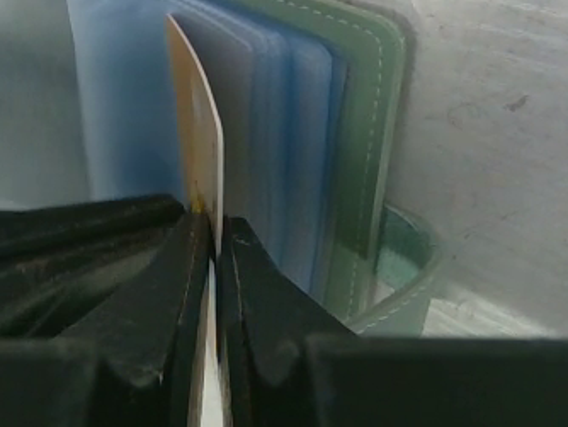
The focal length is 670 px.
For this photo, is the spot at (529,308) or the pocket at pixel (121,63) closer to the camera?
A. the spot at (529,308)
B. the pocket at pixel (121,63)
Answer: A
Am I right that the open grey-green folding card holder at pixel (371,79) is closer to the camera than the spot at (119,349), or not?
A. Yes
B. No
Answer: B
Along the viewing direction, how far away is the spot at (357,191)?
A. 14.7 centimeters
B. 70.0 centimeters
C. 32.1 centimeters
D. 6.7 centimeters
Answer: A
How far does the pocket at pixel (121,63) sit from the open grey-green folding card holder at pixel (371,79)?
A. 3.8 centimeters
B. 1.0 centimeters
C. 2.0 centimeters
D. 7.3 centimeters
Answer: D
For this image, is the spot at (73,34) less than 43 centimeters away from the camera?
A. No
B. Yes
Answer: B
